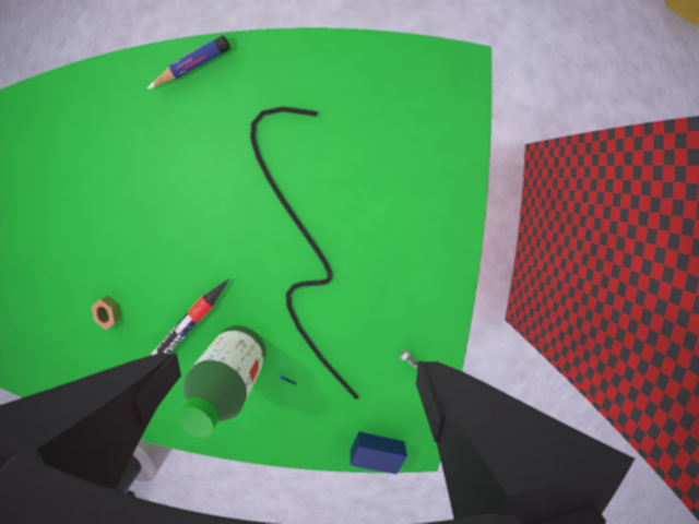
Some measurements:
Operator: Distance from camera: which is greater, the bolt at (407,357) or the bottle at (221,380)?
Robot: the bolt
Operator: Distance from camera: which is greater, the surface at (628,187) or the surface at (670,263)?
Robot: the surface at (628,187)
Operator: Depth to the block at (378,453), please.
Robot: Estimated at 0.353 m.
